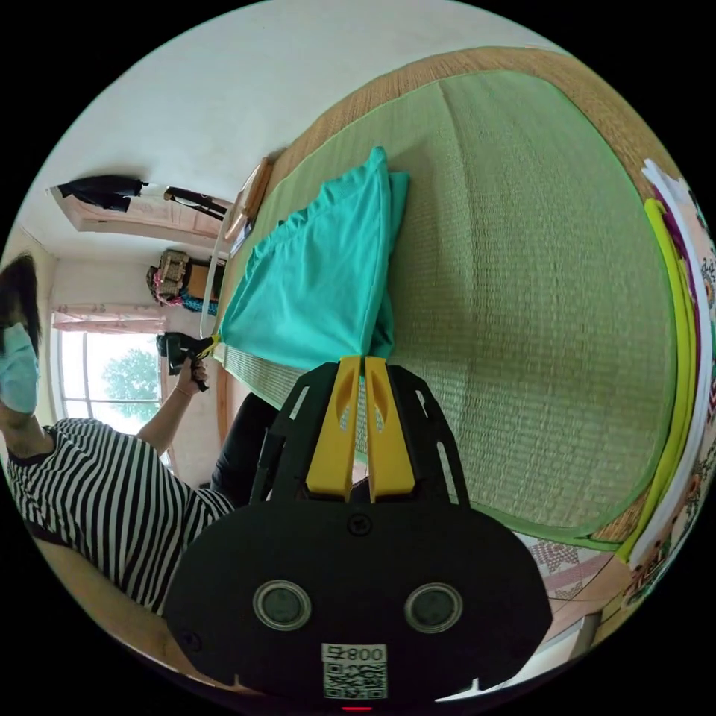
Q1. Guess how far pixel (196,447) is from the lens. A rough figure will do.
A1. 291 centimeters.

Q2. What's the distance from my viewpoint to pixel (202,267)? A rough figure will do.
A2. 214 centimeters.

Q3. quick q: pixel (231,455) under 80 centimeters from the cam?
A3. Yes.

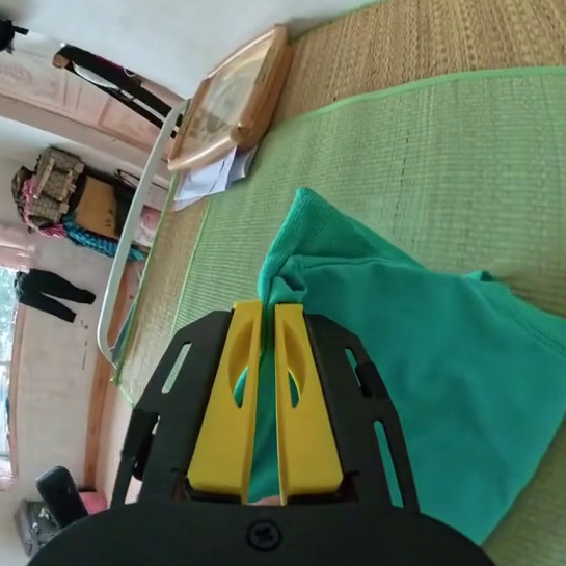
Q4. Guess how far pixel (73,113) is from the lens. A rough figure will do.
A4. 141 centimeters.

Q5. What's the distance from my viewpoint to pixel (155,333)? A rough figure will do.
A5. 75 centimeters.

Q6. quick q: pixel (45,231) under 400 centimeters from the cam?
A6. Yes.

